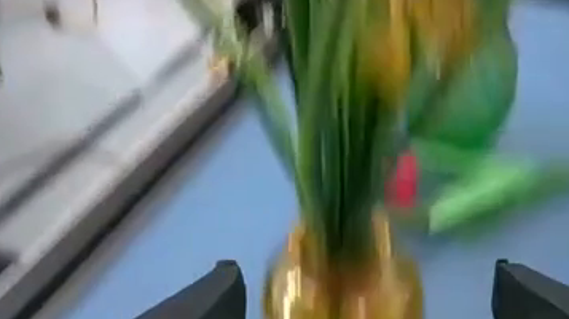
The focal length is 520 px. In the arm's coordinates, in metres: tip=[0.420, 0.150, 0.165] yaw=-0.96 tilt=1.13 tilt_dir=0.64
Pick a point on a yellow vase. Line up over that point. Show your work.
Yellow vase: at (343, 310)
Going straight down, the gripper lands at: (372, 283)
Gap right in the image ~ -0.007 m
Gap up in the image ~ 0.030 m (measured parallel to the ground, though from here the point appears below the landing spot)
Image right, in the arm's axes = (cos(yaw), sin(yaw)) = (cos(-0.96), sin(-0.96)) = (0.574, -0.819)
Image up, in the arm's axes = (-sin(yaw), cos(yaw)) = (0.819, 0.574)
Move = gap right * image right + gap up * image up = -0.007 * (0.574, -0.819) + 0.030 * (0.819, 0.574) = (0.021, 0.023) m
New position = tip + move = (0.420, 0.150) + (0.021, 0.023) = (0.441, 0.173) m
Distance to move = sqrt(0.021**2 + 0.023**2) = 0.031 m
Lined up to begin with (within 0.02 m)? 0.031 >= 0.02, so no
